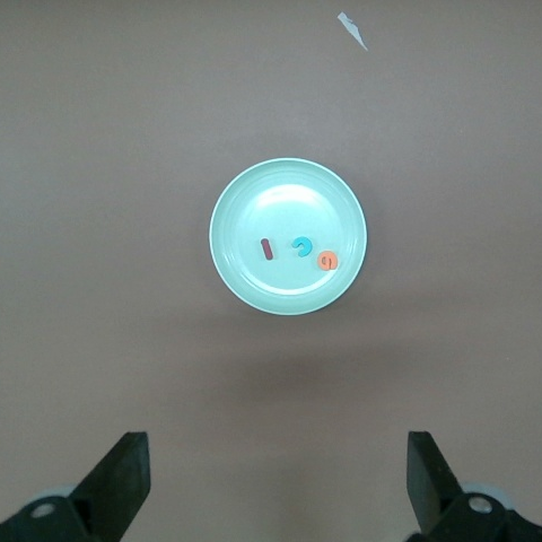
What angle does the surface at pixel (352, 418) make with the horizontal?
roughly 0 deg
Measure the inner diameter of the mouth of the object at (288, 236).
roughly 0.186 m
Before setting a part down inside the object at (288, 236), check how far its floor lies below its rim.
roughly 0.016 m
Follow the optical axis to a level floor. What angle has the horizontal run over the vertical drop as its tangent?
roughly 9 deg
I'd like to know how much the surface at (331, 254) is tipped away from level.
roughly 4 deg
